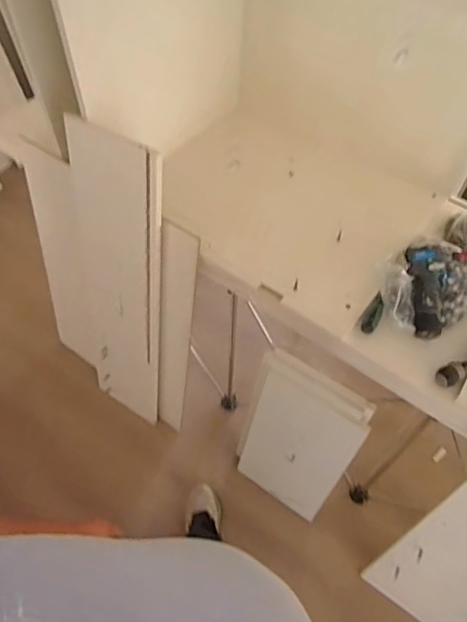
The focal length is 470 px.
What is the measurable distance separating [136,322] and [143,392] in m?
0.349

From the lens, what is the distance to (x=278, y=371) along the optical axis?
1256 millimetres

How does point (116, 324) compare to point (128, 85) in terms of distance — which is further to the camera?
point (116, 324)

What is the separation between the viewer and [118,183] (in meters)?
1.060

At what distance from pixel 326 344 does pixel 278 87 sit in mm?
676

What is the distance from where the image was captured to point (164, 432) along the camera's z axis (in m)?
1.710

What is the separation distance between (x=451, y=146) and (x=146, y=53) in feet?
2.373

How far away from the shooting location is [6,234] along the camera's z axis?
218.4cm

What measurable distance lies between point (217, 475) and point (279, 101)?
1.240 meters

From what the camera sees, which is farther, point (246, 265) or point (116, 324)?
point (116, 324)

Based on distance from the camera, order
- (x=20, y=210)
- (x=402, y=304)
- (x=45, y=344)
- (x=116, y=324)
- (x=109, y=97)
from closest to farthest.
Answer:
(x=402, y=304) → (x=109, y=97) → (x=116, y=324) → (x=45, y=344) → (x=20, y=210)

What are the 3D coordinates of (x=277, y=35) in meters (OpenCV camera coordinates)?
(0.107, -0.671, 1.153)

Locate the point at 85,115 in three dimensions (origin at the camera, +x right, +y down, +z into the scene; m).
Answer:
(-0.321, -0.425, 1.030)

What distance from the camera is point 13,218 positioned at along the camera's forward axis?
2.235 m

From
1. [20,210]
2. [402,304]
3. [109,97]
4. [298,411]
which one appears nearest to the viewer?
[402,304]

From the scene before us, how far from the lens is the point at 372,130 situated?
1.155 m

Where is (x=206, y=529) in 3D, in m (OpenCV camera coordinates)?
(-0.084, 0.675, 1.459)

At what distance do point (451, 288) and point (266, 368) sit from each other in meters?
0.492

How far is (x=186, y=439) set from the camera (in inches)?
67.50

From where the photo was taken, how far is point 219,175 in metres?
1.270

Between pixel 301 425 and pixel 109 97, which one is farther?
pixel 301 425

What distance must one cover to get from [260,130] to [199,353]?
0.773m

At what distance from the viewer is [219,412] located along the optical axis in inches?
67.02
